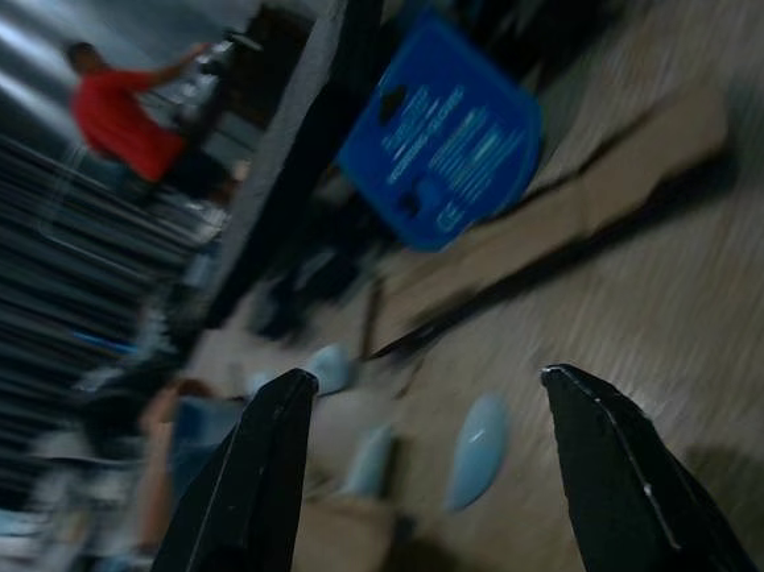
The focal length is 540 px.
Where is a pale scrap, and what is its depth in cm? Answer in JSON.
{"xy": [477, 450], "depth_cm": 15.8}
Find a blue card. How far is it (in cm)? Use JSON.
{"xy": [444, 132], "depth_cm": 20.3}
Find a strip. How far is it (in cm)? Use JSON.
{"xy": [589, 203], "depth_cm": 15.1}
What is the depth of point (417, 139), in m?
0.210
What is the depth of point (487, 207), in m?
0.194
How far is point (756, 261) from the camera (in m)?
0.116
